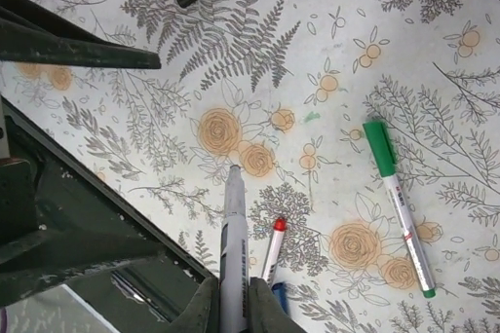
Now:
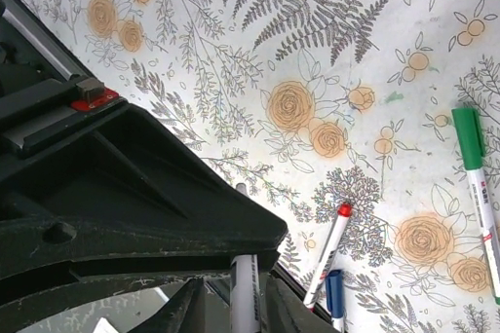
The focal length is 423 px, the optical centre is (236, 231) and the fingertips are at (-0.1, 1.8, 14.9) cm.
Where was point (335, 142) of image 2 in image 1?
[264, 162]
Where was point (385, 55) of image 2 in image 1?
[299, 79]
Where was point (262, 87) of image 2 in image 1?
[191, 115]
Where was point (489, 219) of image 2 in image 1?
[407, 220]
